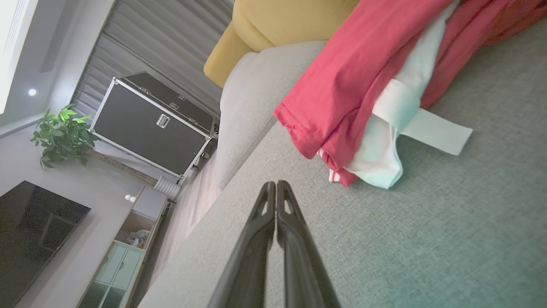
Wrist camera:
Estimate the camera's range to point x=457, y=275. About 10.1 cm
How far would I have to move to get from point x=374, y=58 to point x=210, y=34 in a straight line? About 367.0 cm
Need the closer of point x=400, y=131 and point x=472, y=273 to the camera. Point x=472, y=273
